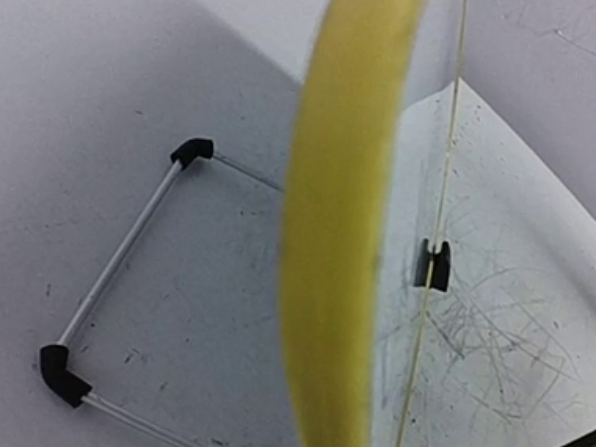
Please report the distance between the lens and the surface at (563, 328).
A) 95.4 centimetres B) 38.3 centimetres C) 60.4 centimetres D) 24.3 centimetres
B
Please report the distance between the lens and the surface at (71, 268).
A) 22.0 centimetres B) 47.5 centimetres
A
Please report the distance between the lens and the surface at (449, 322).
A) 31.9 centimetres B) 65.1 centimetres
A
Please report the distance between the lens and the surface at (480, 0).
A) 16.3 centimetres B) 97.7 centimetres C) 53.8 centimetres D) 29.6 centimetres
C
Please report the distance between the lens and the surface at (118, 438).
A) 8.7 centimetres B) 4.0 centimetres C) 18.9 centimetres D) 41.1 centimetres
C
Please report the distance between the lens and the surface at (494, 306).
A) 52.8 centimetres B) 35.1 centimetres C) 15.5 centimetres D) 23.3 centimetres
B
